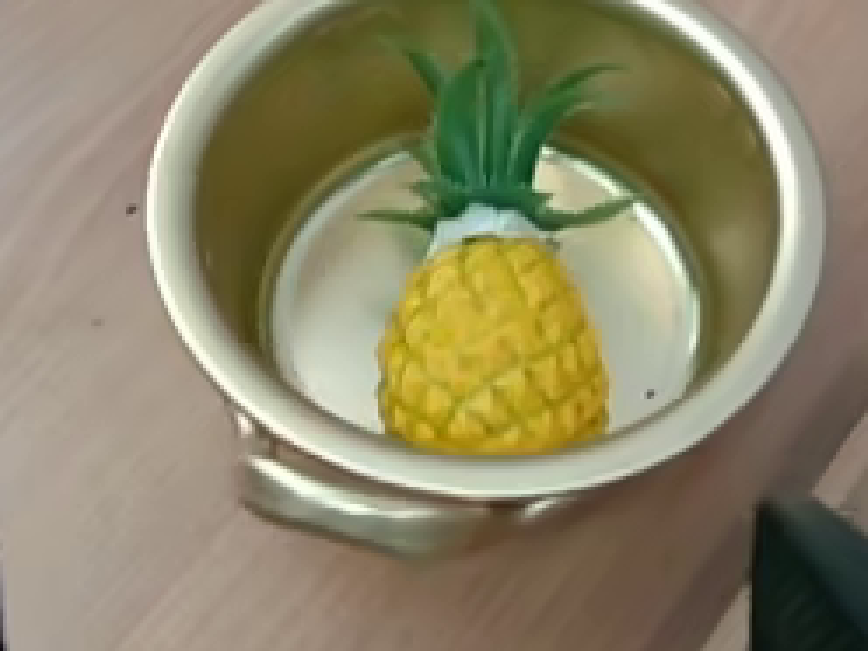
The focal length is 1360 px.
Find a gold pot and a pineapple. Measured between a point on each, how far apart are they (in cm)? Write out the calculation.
Gold pot: pixel (288, 124), depth ≈ 37.8 cm
Pineapple: pixel (491, 358), depth ≈ 32.0 cm
Gap across the image ≈ 8.2 cm
Depth gap = 37.8 - 32.0 = 5.8 cm
Straight-line distance = √(gap across the image² + depth gap²) = √(8.2² + 5.8²) = 10.0 cm
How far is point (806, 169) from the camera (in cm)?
33.8
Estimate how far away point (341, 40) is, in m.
0.375
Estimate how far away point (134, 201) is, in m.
0.411
